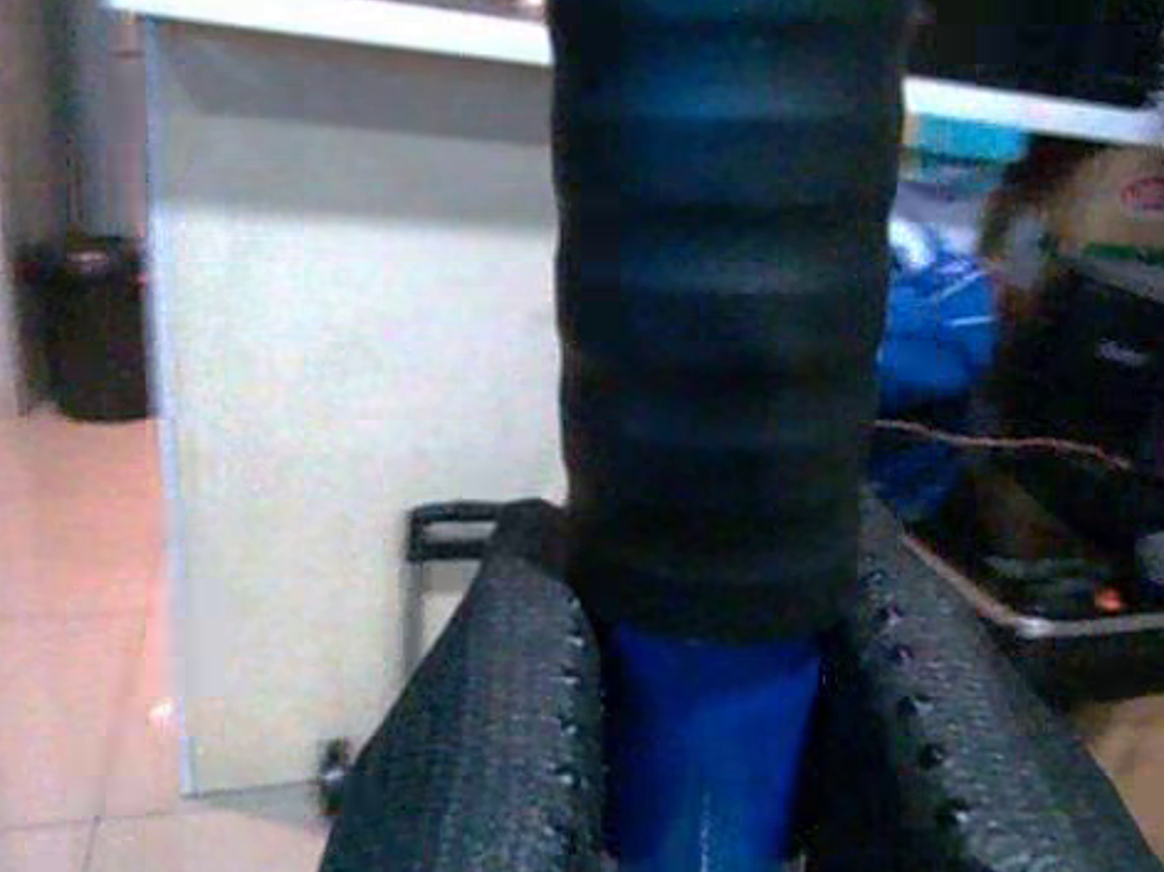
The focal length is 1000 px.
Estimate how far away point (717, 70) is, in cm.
6.1
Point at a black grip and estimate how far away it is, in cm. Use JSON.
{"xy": [732, 1], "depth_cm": 6.0}
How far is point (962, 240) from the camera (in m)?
1.142
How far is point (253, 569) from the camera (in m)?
1.202
